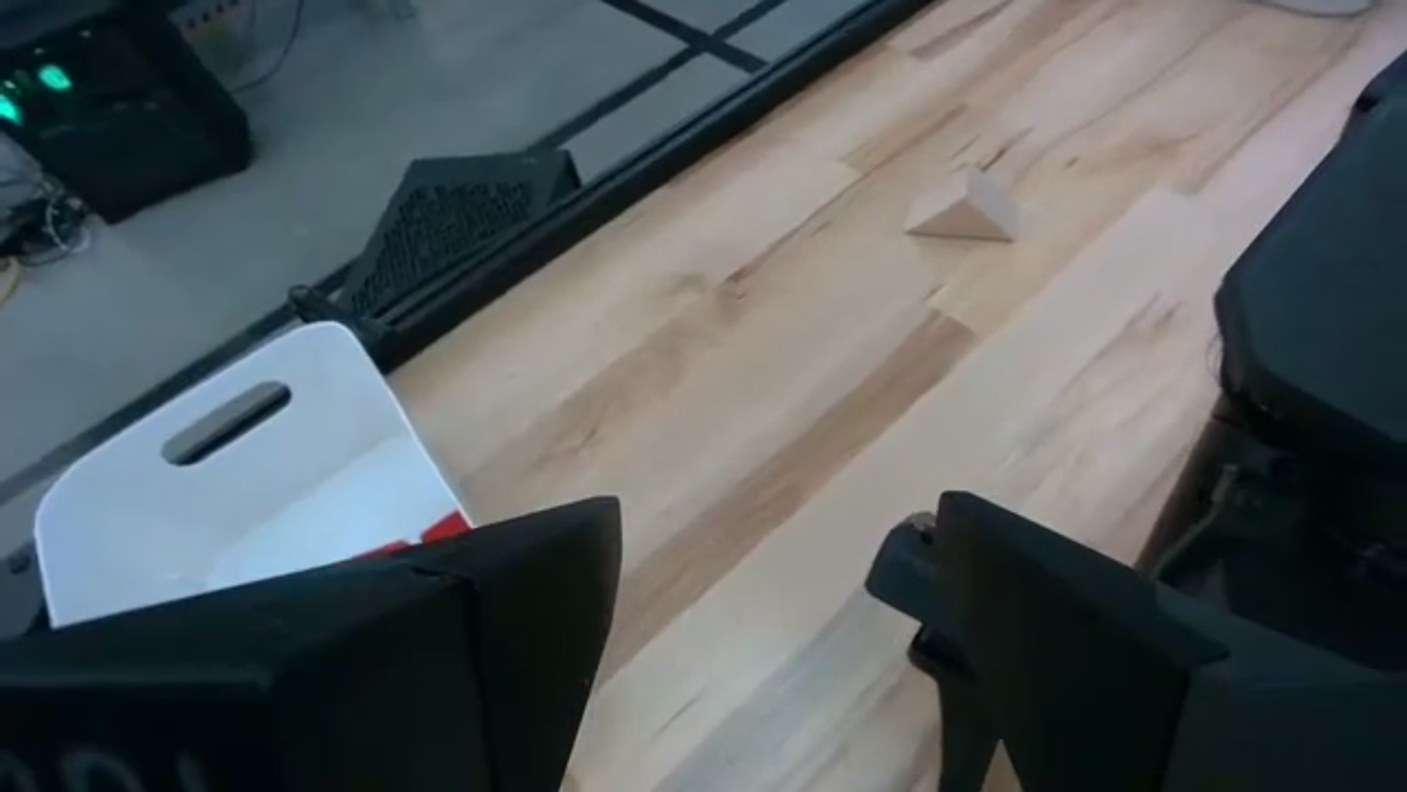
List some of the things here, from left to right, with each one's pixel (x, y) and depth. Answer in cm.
white plastic bin: [295, 456]; 34.9 cm
wooden triangular block: [970, 203]; 37.6 cm

